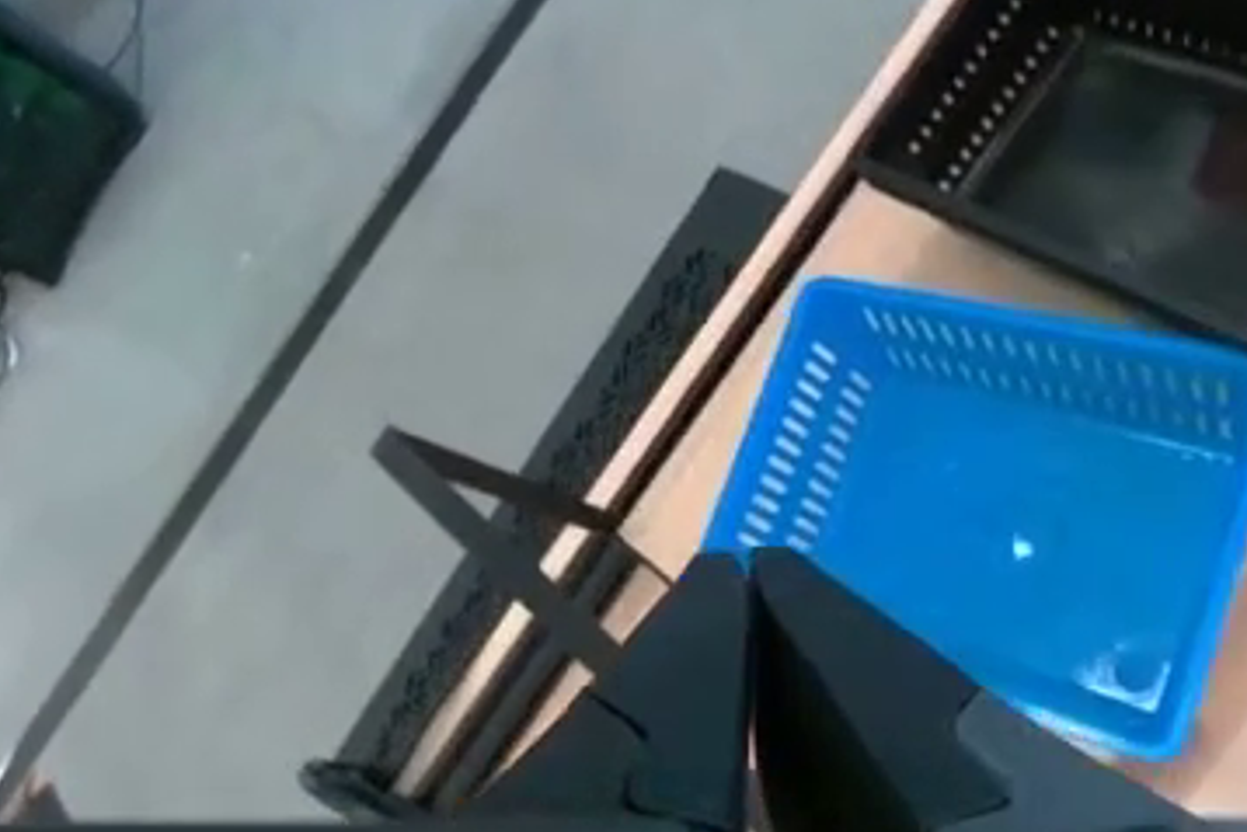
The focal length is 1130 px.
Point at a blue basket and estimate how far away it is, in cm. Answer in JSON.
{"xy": [1008, 461], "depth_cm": 38.6}
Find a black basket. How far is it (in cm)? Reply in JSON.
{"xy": [1193, 102], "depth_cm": 39.2}
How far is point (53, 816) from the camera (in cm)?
195.2
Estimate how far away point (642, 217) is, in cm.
171.0
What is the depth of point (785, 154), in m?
1.60
